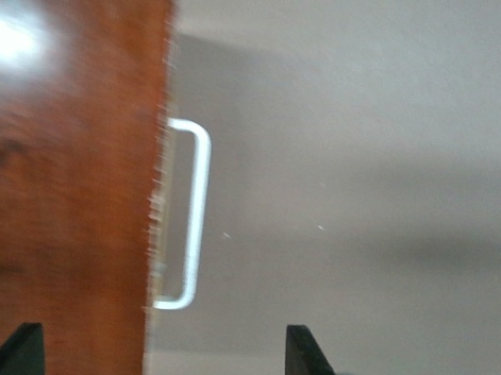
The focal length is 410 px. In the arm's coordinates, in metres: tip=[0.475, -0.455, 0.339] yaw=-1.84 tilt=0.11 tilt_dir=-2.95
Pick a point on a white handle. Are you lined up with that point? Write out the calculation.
White handle: pixel (183, 125)
Where the gripper would land: (168, 191)
Gap right in the image ≈ 0.019 m
Gap up in the image ≈ 0.079 m
Image right, in the arm's axes = (cos(yaw), sin(yaw)) = (cos(-1.84), sin(-1.84)) = (-0.266, -0.964)
Image up, in the arm's axes = (-sin(yaw), cos(yaw)) = (0.964, -0.266)
Move = gap right × image right + gap up × image up = 0.019 × (-0.266, -0.964) + 0.079 × (0.964, -0.266) = (0.071, -0.039) m
Goal = tip + move = (0.475, -0.455) + (0.071, -0.039) = (0.546, -0.494) m
Length of the move = √(0.071² + (-0.039)²) = 0.081 m
Lined up (within 0.02 m)? 0.081 ≥ 0.02, so no
